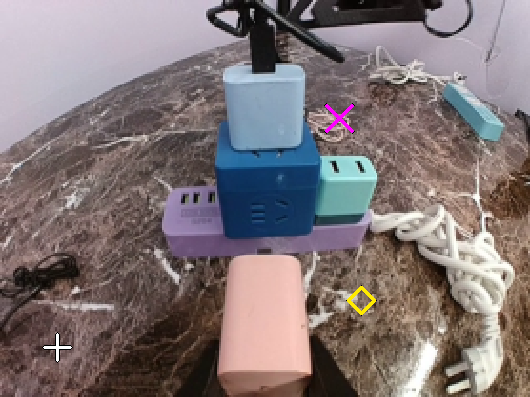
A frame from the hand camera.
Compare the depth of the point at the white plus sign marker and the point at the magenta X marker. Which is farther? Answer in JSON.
{"answer": "point at the magenta X marker"}
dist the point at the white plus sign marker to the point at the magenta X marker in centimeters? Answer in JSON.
{"answer_cm": 40.2}
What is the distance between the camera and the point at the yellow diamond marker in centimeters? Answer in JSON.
{"answer_cm": 19.1}
